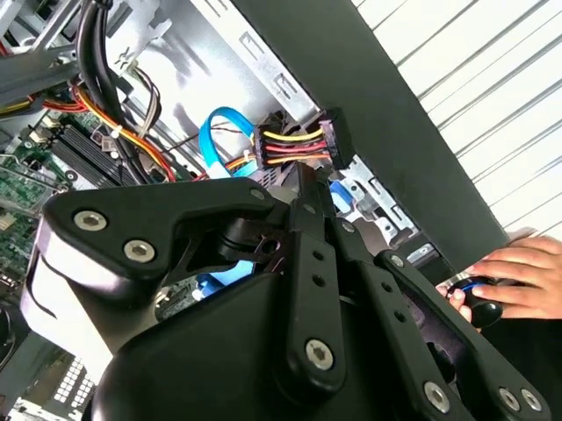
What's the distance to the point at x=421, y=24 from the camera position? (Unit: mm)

297mm

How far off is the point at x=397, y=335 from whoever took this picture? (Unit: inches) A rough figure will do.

3in

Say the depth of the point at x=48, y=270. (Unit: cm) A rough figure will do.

7cm

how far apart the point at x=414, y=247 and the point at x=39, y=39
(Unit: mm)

241mm

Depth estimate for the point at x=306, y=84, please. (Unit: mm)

152mm

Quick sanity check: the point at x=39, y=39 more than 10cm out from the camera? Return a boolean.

true

